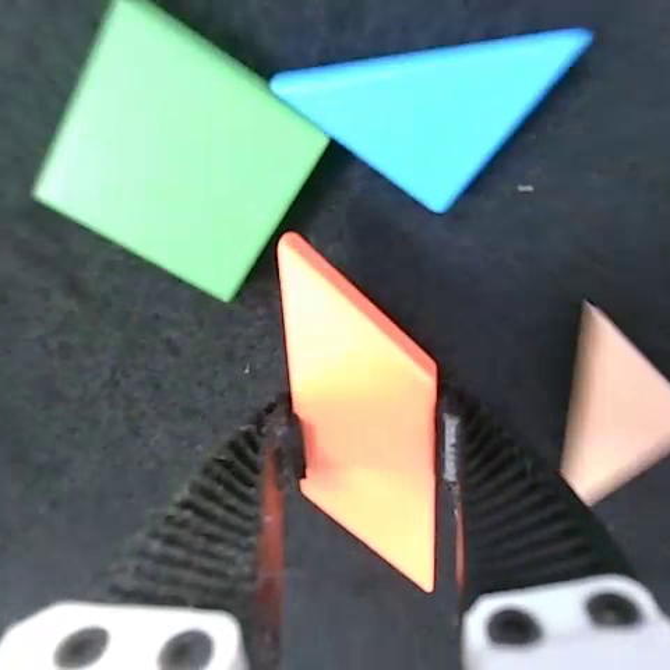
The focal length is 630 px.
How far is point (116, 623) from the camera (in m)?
0.07
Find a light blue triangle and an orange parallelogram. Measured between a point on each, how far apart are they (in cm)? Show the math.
Light blue triangle: pixel (436, 103), depth ≈ 10.7 cm
Orange parallelogram: pixel (358, 378), depth ≈ 12.1 cm
Offset in the image plane ≈ 5.0 cm
Depth offset = 12.1 - 10.7 = 1.4 cm
Distance = sqrt(offset in the image plane^2 + depth offset^2) = sqrt(5.0^2 + 1.4^2) = 5.2 cm
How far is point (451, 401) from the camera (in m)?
0.12
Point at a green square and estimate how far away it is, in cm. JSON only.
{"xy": [177, 168], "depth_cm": 11.0}
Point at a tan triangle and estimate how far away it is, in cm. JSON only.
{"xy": [624, 405], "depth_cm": 13.7}
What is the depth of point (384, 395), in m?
0.12
